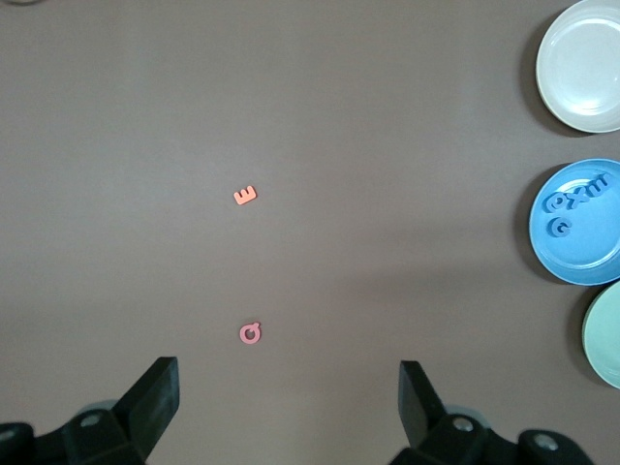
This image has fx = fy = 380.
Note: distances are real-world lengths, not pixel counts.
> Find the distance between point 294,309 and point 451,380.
Approximately 0.290 m.
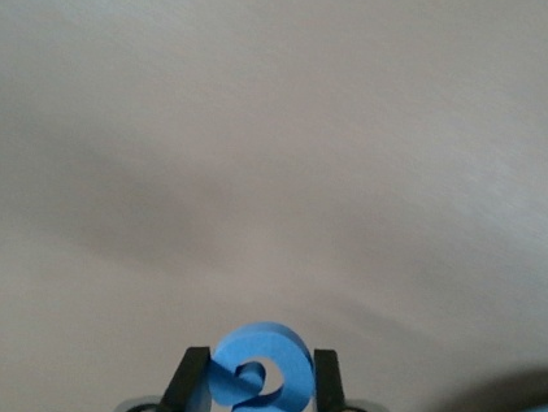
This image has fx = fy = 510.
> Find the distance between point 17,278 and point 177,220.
Approximately 0.084 m.
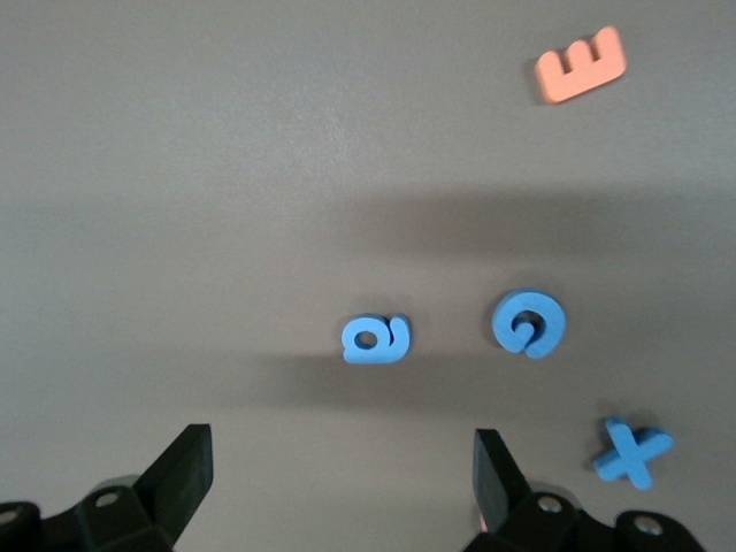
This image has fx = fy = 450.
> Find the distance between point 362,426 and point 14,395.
Approximately 0.207 m.
